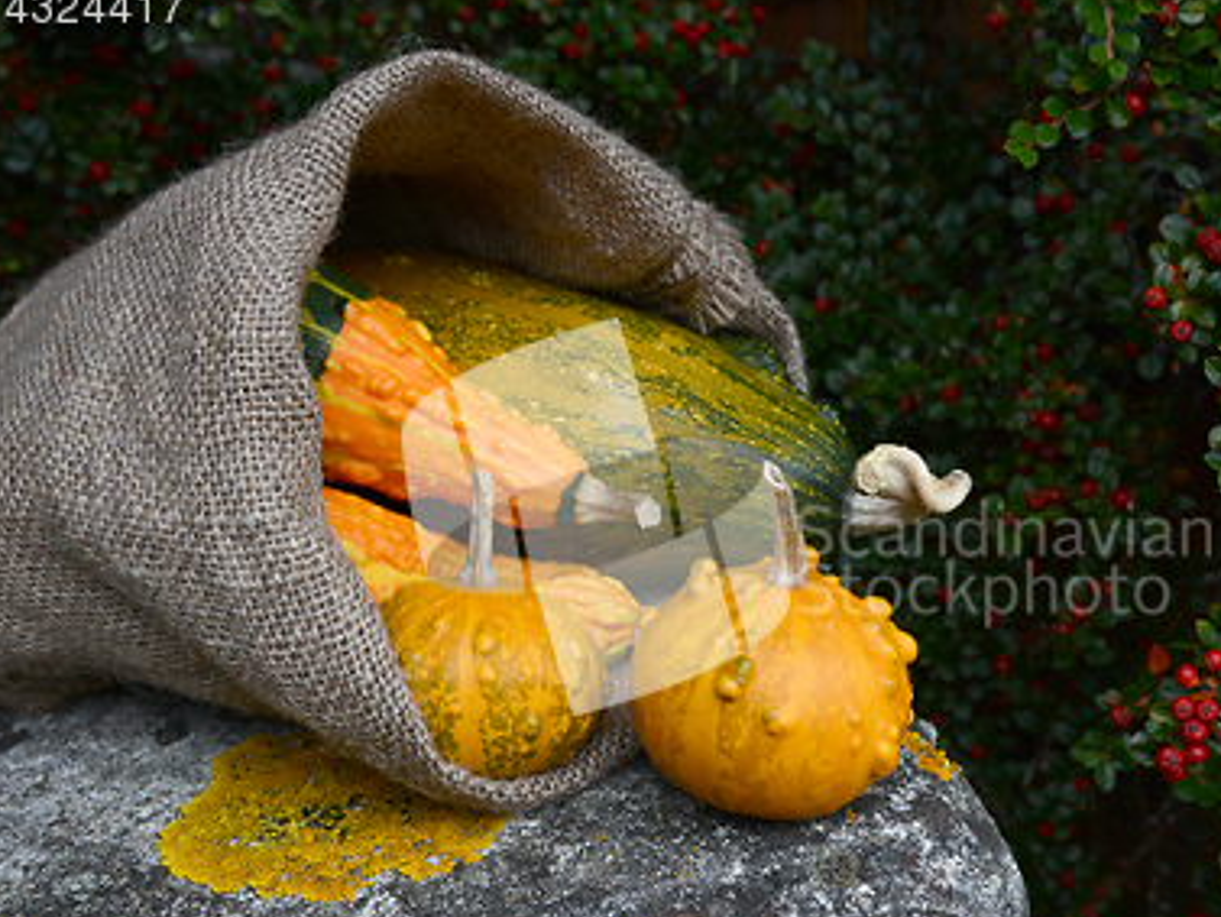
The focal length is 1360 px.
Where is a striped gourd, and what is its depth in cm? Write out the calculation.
Location: (646, 452)
Endpoints: (335, 257), (833, 523)
Size in the image = √((833 − 335)² + (523 − 257)²) = 565 px
Actual size ≈ 19.1 cm
Distance from the camera = focal length × actual size ÷ size in the image = 1360 × 19.1 ÷ 565 = 46.0 cm
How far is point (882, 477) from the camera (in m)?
0.44
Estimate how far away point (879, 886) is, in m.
0.37
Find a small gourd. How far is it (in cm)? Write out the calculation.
Location: (772, 682)
Endpoints: (765, 464), (798, 818)
Size in the image = √((798 − 765)² + (818 − 464)²) = 356 px
Actual size ≈ 9.7 cm
Distance from the camera = focal length × actual size ÷ size in the image = 1360 × 9.7 ÷ 356 = 37.1 cm
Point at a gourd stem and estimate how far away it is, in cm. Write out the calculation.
Location: (785, 533)
Endpoints: (772, 461), (791, 584)
Size in the image = √((791 − 772)² + (584 − 461)²) = 124 px
Actual size ≈ 3.6 cm
Distance from the camera = focal length × actual size ÷ size in the image = 1360 × 3.6 ÷ 124 = 39.5 cm
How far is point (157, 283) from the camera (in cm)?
38.1
